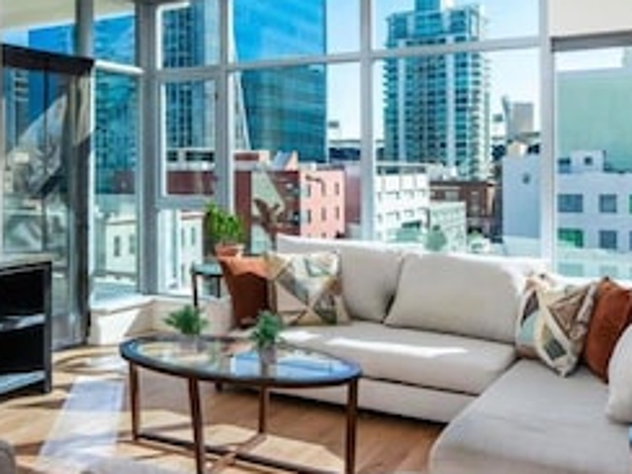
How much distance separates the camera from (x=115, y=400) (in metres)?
4.38

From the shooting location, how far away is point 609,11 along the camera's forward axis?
507 centimetres

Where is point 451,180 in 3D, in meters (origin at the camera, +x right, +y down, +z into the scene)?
(0.86, -0.38, 5.58)

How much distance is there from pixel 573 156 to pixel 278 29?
2256 mm

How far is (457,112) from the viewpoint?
5.53 meters

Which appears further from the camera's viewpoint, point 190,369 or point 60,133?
point 60,133

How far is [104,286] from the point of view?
6109 mm

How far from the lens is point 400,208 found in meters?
5.78

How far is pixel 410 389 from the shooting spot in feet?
13.9

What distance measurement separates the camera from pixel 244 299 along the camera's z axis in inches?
188

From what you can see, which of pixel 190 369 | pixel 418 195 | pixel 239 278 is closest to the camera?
pixel 190 369

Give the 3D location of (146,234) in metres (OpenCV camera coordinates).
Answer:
(-1.40, -0.02, 6.44)

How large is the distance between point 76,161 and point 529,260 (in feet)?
9.97

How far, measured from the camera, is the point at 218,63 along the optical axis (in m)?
6.22

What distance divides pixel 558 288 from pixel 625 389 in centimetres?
124

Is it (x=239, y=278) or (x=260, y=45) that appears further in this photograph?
(x=260, y=45)

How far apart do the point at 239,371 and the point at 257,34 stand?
349 centimetres

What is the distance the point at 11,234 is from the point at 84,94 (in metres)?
1.19

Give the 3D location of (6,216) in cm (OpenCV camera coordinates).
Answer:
(-202, -14, 498)

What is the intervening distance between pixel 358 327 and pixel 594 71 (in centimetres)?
209

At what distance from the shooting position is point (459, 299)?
469 cm

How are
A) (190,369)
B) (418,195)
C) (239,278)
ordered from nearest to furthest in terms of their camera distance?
(190,369) < (239,278) < (418,195)

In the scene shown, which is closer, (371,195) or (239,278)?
(239,278)
